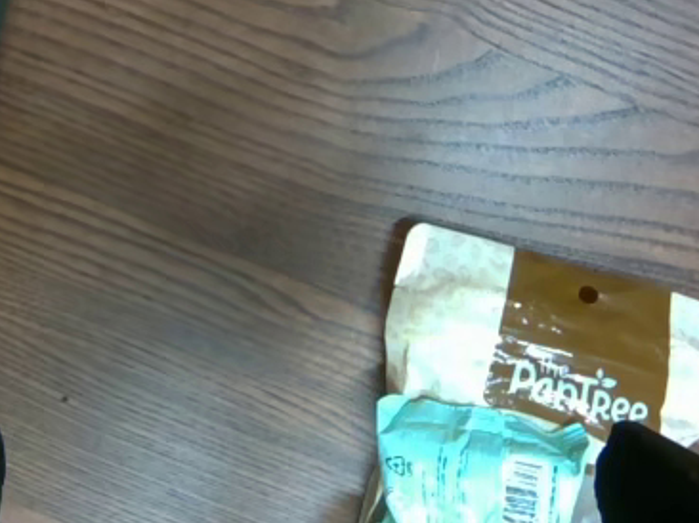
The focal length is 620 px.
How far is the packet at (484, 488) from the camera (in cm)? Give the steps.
True size ≈ 7.2 cm
Edge pixels: (385, 483), (575, 493)
Size in the image = √((575 - 385)² + (493 - 483)²) = 190 px
Distance from the camera = focal length × true size / size in the image = 620 × 7.2 / 190 = 23.5 cm
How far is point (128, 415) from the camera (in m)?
0.294
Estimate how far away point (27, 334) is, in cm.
29.0
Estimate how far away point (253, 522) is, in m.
0.300
